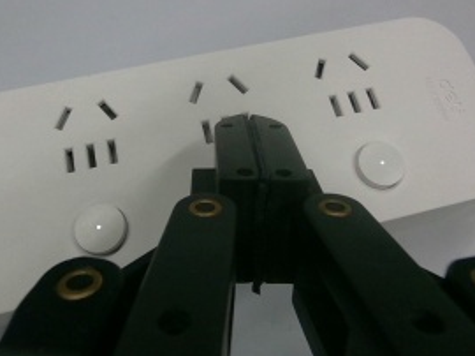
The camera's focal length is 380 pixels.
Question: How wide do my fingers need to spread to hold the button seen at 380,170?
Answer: approximately 1.5 cm

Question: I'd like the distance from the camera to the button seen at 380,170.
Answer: approximately 11.5 cm

